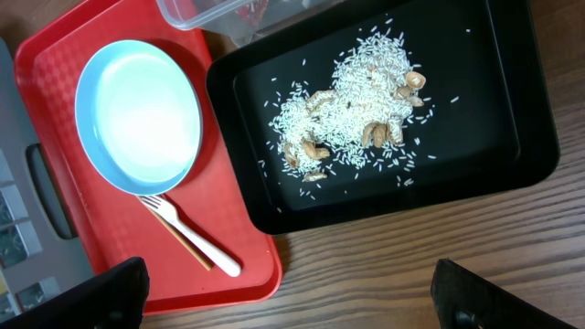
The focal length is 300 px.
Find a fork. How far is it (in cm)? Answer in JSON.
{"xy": [153, 201], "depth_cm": 38.7}
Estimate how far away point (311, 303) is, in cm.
35.5
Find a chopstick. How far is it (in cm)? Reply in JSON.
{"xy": [175, 233], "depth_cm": 38.5}
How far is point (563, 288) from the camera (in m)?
0.274
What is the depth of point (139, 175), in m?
0.388
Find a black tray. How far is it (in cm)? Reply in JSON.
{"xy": [488, 133], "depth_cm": 26.5}
